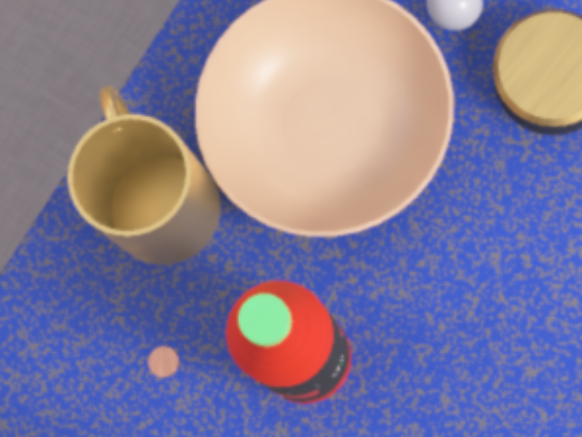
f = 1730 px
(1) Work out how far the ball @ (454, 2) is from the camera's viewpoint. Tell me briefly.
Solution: The camera is 1.2 m from the ball @ (454, 2).
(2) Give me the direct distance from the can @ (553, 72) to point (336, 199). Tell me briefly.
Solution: It comes to 0.2 m.
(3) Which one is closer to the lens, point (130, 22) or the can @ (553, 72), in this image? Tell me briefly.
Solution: I'd say the can @ (553, 72).
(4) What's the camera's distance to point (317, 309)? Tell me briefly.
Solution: 1.1 m or so.
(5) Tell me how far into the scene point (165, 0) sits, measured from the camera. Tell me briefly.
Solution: The depth is 2.0 m.
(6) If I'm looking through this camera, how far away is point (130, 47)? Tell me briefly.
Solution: It's 2.0 m away.
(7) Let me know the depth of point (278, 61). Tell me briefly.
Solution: That's 1.3 m.
